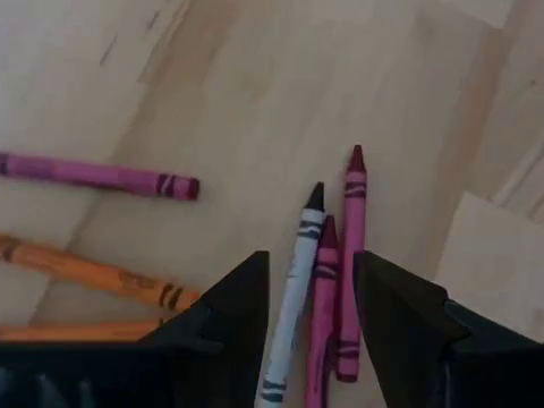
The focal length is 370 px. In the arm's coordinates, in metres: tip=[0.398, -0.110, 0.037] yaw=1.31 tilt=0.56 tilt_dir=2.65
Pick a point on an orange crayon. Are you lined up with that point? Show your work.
Orange crayon: pixel (108, 278)
Going straight down, the gripper lands at: (299, 273)
Gap right in the picture ≈ -0.070 m
Gap up in the picture ≈ -0.002 m
Picture right, in the arm's axes = (cos(yaw), sin(yaw)) = (cos(1.31), sin(1.31)) = (0.258, 0.966)
Picture up, in the arm's axes = (-sin(yaw), cos(yaw)) = (-0.966, 0.258)
Move = gap right × picture right + gap up × picture up = -0.070 × (0.258, 0.966) + (-0.002) × (-0.966, 0.258) = (-0.016, -0.068) m
New position = tip + move = (0.398, -0.110) + (-0.016, -0.068) = (0.382, -0.178) m
Length of the move = √((-0.016)² + (-0.068)²) = 0.070 m
Lined up (within 0.02 m)? 0.070 ≥ 0.02, so no
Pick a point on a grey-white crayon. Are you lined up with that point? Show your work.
Grey-white crayon: pixel (312, 214)
Going straight down, the gripper lands at: (299, 273)
Gap right in the picture ≈ 0.005 m
Gap up in the picture ≈ 0.022 m
Picture right, in the arm's axes = (cos(yaw), sin(yaw)) = (cos(1.31), sin(1.31)) = (0.258, 0.966)
Picture up, in the arm's axes = (-sin(yaw), cos(yaw)) = (-0.966, 0.258)
Move = gap right × picture right + gap up × picture up = 0.005 × (0.258, 0.966) + 0.022 × (-0.966, 0.258) = (-0.020, 0.011) m
New position = tip + move = (0.398, -0.110) + (-0.020, 0.011) = (0.378, -0.099) m
Length of the move = √((-0.020)² + 0.011²) = 0.023 m
Lined up (within 0.02 m)? 0.023 ≥ 0.02, so no
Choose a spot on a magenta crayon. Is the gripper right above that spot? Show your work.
Magenta crayon: pixel (10, 164)
Going straight down, the gripper lands at: (299, 273)
Gap right in the picture ≈ -0.107 m
Gap up in the picture ≈ 0.040 m
Picture right, in the arm's axes = (cos(yaw), sin(yaw)) = (cos(1.31), sin(1.31)) = (0.258, 0.966)
Picture up, in the arm's axes = (-sin(yaw), cos(yaw)) = (-0.966, 0.258)
Move = gap right × picture right + gap up × picture up = -0.107 × (0.258, 0.966) + 0.040 × (-0.966, 0.258) = (-0.066, -0.093) m
New position = tip + move = (0.398, -0.110) + (-0.066, -0.093) = (0.332, -0.203) m
Length of the move = √((-0.066)² + (-0.093)²) = 0.114 m
Lined up (within 0.02 m)? 0.114 ≥ 0.02, so no
